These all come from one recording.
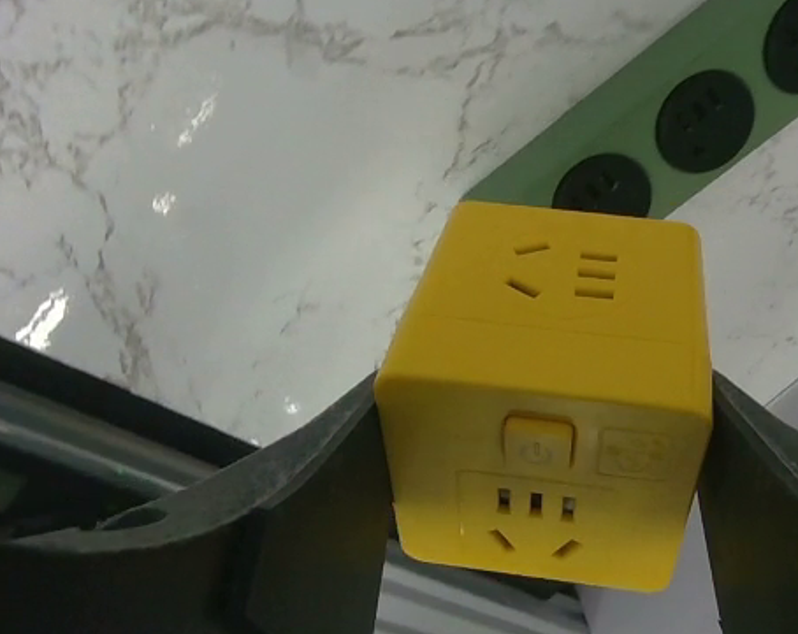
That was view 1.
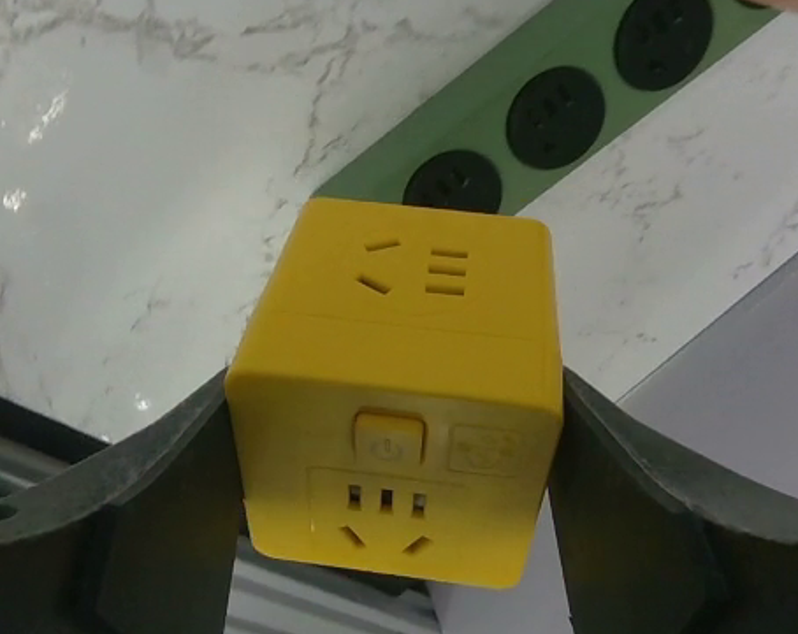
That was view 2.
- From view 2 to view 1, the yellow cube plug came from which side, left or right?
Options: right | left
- left
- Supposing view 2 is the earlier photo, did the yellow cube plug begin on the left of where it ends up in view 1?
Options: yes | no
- yes
